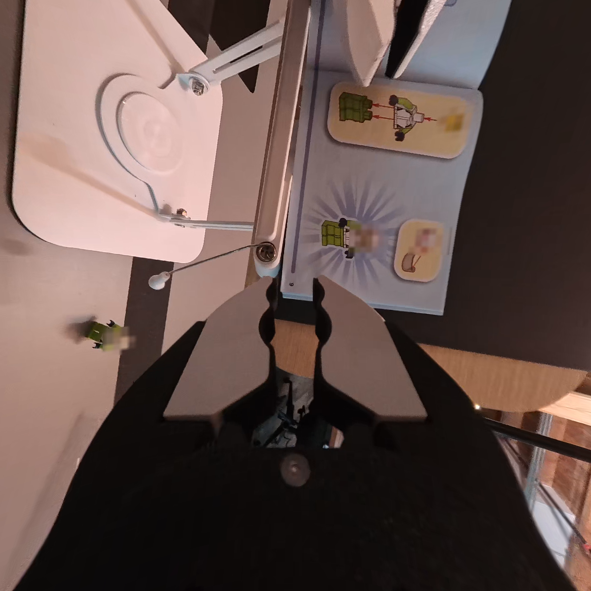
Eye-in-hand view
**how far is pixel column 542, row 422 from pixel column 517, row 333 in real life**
~4.259 meters

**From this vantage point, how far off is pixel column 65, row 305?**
~0.201 meters

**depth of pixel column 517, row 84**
~0.146 meters

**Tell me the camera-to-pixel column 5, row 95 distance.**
~0.154 meters

